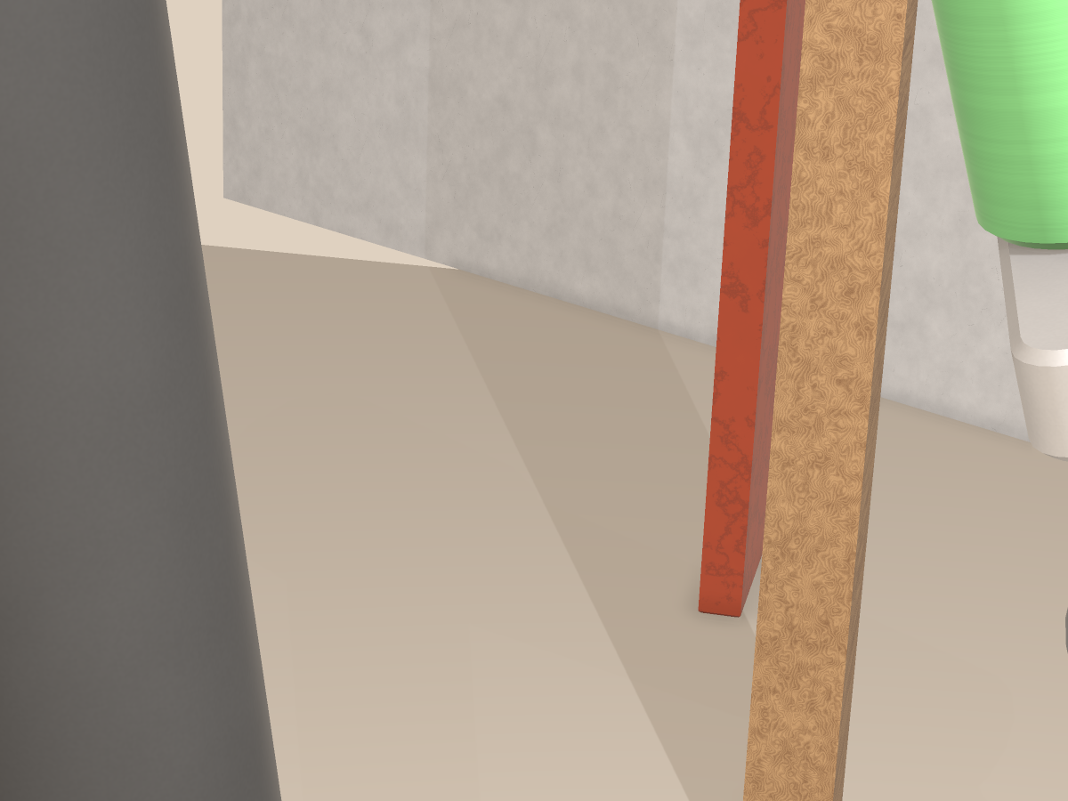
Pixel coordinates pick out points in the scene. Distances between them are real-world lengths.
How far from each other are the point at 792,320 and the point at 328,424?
6.099 feet

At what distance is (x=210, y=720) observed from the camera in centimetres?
31.1

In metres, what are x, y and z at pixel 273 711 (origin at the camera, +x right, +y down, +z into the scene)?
(-0.343, 0.410, 2.709)

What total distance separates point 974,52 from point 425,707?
7.692ft

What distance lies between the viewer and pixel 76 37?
0.873ft

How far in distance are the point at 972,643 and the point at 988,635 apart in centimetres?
4.0

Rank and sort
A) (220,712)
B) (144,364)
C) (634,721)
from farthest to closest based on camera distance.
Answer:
1. (634,721)
2. (220,712)
3. (144,364)

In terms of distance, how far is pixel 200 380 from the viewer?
29.8 centimetres

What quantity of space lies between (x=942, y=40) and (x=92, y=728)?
267 mm

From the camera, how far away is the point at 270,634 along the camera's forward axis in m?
2.941

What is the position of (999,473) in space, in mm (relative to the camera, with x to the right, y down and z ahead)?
(846, 132, 3730)

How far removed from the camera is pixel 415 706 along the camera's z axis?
107.87 inches

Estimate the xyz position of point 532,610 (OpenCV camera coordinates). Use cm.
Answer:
(-0.2, 31.2, 305.9)

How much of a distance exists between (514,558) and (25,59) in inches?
118.14

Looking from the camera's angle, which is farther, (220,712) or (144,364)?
(220,712)

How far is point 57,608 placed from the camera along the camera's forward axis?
291 mm

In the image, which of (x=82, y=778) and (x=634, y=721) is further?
(x=634, y=721)

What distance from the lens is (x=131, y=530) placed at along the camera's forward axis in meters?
0.292

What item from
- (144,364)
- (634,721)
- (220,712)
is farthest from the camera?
(634,721)

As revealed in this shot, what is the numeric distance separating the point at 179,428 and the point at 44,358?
0.083 ft

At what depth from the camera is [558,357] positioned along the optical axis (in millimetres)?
4324

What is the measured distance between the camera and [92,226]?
0.275 meters
